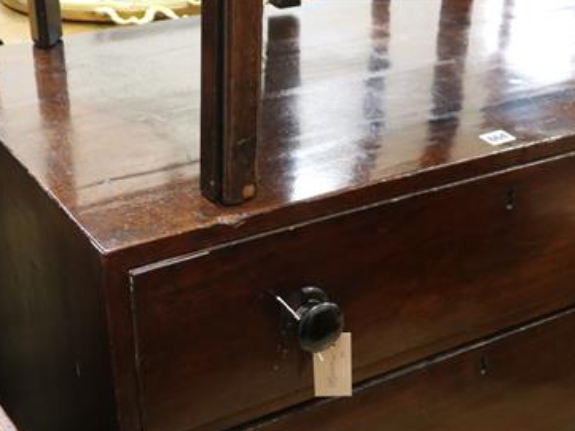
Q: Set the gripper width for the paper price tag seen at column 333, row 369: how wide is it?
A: approximately 0.04 m
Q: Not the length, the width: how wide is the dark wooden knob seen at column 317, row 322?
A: approximately 0.05 m
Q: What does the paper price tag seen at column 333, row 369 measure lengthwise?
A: approximately 0.07 m
